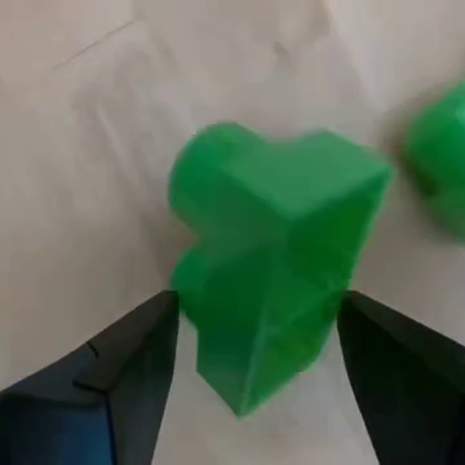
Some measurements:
Input: depth of the small green studded plastic block at 265,264
(Unit: m) Reply in plain English.
Output: Relative to the camera, the small green studded plastic block at 265,264 sits at a depth of 0.080 meters.
Input: For pointing straight at the small green studded plastic block at 265,264, is the needed shift up or down in the camera frame? Reply in plain English.
Output: To point right at the small green studded plastic block at 265,264, the image-frame shift for the gripper is up.
